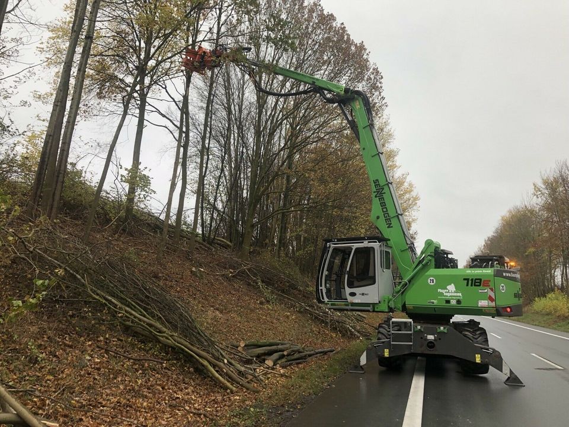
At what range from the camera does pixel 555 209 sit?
99.5 ft

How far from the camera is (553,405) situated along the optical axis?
21.0 ft

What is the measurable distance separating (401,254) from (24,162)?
11295 mm

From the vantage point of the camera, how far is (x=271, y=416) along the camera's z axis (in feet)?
18.5

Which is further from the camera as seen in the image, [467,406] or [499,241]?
[499,241]

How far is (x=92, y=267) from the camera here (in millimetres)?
7520

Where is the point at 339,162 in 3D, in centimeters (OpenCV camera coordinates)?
(252, -236, 1770)

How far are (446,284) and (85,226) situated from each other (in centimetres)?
1104

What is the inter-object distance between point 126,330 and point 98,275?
3.99ft

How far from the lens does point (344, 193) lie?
1781 centimetres

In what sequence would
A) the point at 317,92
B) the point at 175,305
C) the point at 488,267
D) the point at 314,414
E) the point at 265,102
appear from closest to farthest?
the point at 314,414 → the point at 175,305 → the point at 488,267 → the point at 317,92 → the point at 265,102

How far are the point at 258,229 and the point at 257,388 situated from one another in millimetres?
16681

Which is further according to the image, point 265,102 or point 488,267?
point 265,102

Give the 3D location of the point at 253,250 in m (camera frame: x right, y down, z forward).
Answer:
(-1.74, 2.07, 21.56)

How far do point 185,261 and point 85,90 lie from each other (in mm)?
7328

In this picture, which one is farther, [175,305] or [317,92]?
[317,92]

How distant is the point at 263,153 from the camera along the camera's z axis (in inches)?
747

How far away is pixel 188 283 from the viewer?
12484 mm

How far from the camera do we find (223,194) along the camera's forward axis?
24219 millimetres

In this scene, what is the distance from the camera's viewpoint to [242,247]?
748 inches

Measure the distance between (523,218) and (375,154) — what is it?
39.6 meters

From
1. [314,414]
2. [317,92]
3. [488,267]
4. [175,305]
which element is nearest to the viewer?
[314,414]

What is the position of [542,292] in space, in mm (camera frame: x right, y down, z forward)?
(27818, 8528, 41531)
